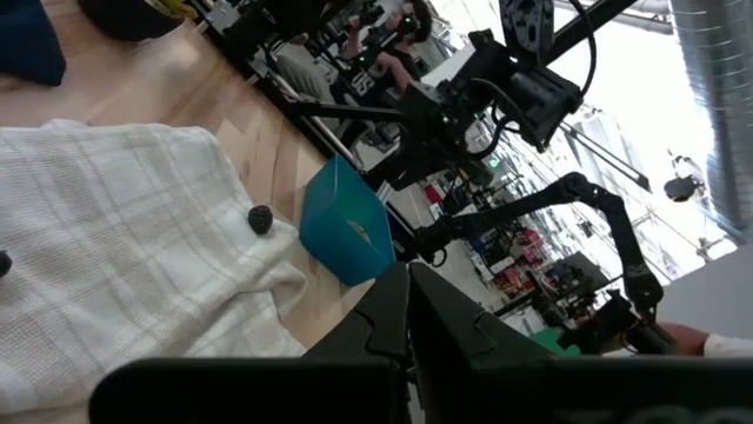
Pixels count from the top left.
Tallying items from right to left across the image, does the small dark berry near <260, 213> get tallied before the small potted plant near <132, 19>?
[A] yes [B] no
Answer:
A
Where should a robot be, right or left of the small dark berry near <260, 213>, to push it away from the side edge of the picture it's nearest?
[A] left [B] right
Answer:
A
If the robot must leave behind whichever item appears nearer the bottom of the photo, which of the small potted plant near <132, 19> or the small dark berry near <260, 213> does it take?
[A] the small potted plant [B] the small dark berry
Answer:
A
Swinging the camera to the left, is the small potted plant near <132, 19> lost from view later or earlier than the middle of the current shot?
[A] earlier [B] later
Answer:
B
